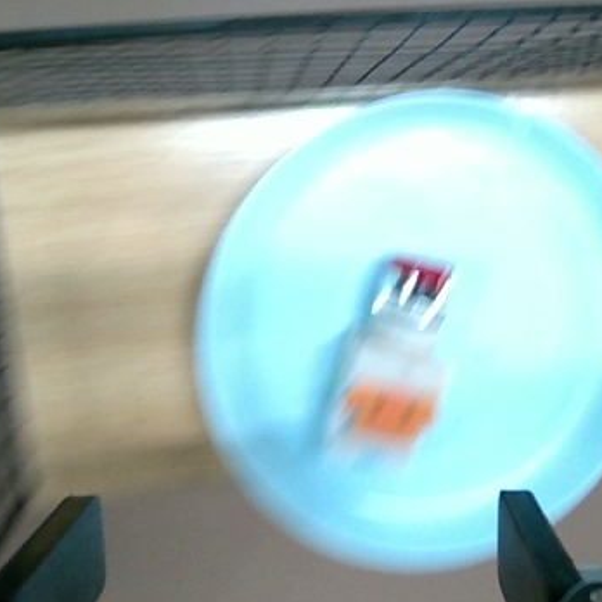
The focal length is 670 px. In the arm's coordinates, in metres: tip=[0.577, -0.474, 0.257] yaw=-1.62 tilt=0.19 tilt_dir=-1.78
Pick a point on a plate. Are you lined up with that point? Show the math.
Plate: pixel (550, 265)
Going straight down, the gripper lands at: (268, 371)
Error right in the image ~ 0.124 m
Error up in the image ~ 0.040 m
Image right, in the arm's axes = (cos(yaw), sin(yaw)) = (cos(-1.62), sin(-1.62)) = (-0.049, -0.999)
Image up, in the arm's axes = (-sin(yaw), cos(yaw)) = (0.999, -0.049)
Move = error right * image right + error up * image up = 0.124 * (-0.049, -0.999) + 0.040 * (0.999, -0.049) = (0.034, -0.126) m
Goal = tip + move = (0.577, -0.474) + (0.034, -0.126) = (0.611, -0.600) m
Distance to move = sqrt(0.034**2 + (-0.126)**2) = 0.131 m
Lined up (within 0.02 m)? 0.131 >= 0.02, so no
